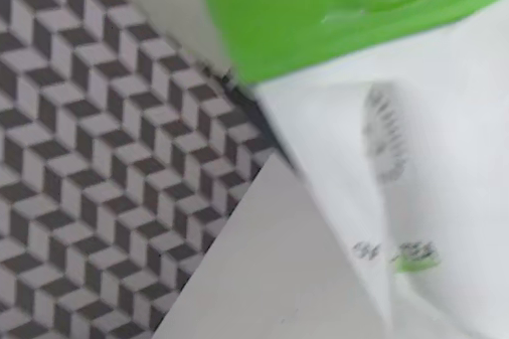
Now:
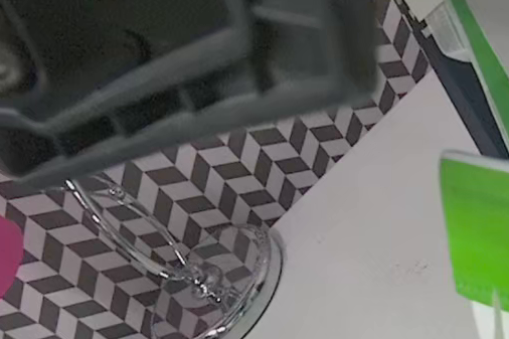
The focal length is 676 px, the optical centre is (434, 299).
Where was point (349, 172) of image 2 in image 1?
[208, 277]
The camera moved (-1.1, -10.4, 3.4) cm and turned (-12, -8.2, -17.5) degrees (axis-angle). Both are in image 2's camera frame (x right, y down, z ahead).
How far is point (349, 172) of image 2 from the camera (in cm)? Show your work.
Same point in image 1: (208, 277)
Lens distortion: small, but non-square pixels can throw off triangulation
Estimated depth ~ 66.1 cm
